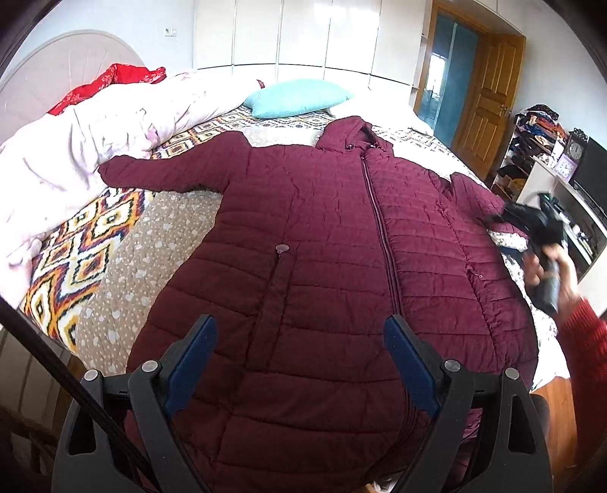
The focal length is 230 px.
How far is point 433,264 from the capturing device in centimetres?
28.3

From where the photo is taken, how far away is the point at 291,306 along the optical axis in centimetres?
23.0

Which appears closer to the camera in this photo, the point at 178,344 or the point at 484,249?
the point at 178,344

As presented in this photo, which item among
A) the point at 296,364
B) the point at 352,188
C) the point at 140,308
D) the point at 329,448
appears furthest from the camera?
the point at 352,188

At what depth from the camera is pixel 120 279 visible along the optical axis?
0.814 ft

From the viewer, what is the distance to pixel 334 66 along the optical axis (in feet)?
5.213

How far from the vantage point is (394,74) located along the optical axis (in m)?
1.565

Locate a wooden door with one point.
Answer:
(489, 102)

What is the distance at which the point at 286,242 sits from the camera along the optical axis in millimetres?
299

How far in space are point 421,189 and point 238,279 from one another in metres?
0.408

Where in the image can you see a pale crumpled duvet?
(76, 144)

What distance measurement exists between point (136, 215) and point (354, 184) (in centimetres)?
42.0

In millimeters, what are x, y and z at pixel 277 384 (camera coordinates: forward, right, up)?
(177, -21, -112)

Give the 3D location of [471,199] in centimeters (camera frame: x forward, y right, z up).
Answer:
(42.8, 39.3, 12.6)

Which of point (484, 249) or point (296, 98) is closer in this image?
point (484, 249)

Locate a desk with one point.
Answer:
(550, 171)

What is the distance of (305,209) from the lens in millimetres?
350

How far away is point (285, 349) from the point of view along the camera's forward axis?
0.199 meters

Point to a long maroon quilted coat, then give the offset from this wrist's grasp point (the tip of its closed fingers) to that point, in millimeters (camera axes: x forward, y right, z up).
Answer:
[334, 247], offset (167, 42, 43)

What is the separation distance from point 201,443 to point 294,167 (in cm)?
46.3

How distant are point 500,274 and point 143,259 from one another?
54.6 centimetres

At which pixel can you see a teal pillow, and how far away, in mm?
(296, 97), 783 mm

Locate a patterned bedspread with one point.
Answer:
[87, 247]
